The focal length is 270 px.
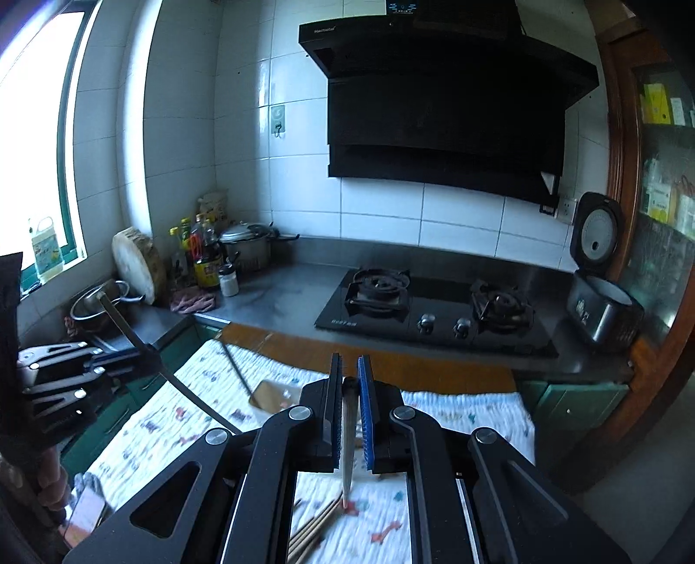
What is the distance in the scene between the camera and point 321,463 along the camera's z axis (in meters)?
0.063

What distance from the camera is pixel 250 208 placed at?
1.165m

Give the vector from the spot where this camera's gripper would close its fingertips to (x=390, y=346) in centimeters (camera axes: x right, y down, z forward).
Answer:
(11.4, 9.8, 55.6)

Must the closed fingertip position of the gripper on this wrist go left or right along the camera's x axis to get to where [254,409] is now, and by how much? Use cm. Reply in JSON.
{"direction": "left", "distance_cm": 12.2}

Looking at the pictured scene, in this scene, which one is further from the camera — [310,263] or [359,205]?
[310,263]

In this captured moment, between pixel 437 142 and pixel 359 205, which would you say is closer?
pixel 437 142

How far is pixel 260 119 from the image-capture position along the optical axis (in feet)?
3.115

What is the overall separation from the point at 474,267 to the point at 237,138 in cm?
119.7

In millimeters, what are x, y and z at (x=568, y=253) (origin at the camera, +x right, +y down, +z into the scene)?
(960, -181, 852)

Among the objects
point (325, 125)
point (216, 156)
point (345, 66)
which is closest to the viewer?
point (345, 66)

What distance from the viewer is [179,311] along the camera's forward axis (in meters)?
0.795

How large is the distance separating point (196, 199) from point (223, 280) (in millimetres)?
489

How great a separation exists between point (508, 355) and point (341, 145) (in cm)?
89.9

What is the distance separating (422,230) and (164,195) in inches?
42.10

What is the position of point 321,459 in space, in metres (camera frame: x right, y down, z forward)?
(-0.007, 0.045, 0.063)

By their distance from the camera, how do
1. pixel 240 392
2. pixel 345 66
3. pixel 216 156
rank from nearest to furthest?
pixel 240 392, pixel 345 66, pixel 216 156

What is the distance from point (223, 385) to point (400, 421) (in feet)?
1.838

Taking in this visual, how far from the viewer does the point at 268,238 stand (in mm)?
1073

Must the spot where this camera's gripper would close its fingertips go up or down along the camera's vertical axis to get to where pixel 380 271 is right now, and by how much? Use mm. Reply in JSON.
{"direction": "up", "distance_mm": 123}

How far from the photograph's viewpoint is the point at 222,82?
88.2 centimetres

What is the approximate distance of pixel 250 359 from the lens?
60.6 centimetres

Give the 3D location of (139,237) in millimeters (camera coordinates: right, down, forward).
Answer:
(-717, -202, 705)

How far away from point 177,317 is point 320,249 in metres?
0.651

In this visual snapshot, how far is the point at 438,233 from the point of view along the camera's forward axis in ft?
3.286

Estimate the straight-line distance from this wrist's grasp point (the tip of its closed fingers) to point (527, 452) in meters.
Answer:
0.479

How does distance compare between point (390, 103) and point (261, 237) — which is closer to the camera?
point (390, 103)

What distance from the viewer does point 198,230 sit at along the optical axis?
885mm
